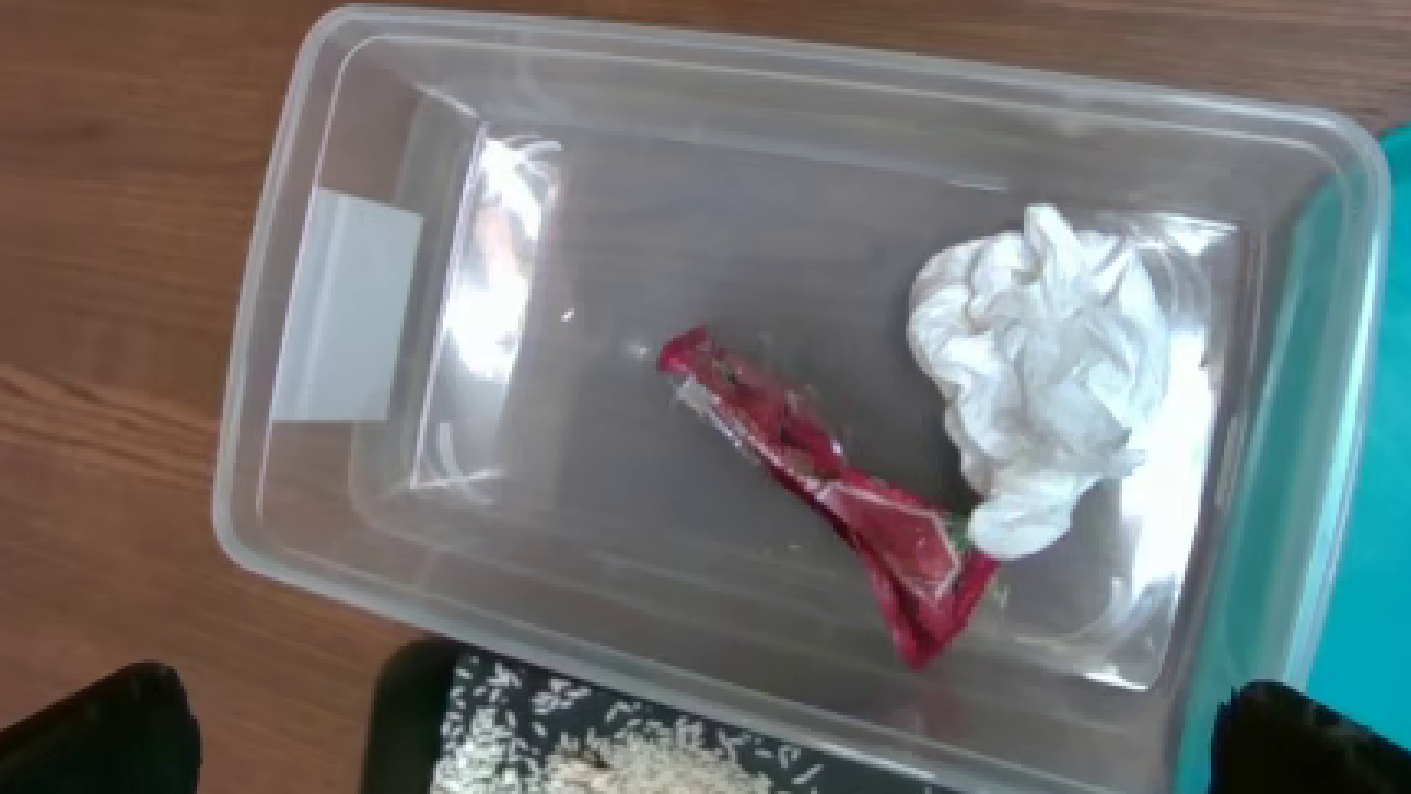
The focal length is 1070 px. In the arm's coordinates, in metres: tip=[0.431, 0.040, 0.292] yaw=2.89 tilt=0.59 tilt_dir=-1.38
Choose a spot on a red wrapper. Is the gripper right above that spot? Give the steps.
Red wrapper: at (926, 572)
Going straight down, the gripper lands at: (928, 507)
Gap right in the image: about -0.001 m
Gap up in the image: about -0.022 m
Image right, in the arm's axes = (cos(yaw), sin(yaw)) = (cos(2.89), sin(2.89)) = (-0.969, 0.249)
Image up, in the arm's axes = (-sin(yaw), cos(yaw)) = (-0.249, -0.969)
Move = gap right * image right + gap up * image up = -0.001 * (-0.969, 0.249) + (-0.022) * (-0.249, -0.969) = (0.006, 0.021) m
Goal = tip + move = (0.431, 0.040) + (0.006, 0.021) = (0.437, 0.061) m
Length of the move = sqrt(0.006^2 + 0.021^2) = 0.022 m
Lined up (within 0.02 m)? 0.022 >= 0.02, so no
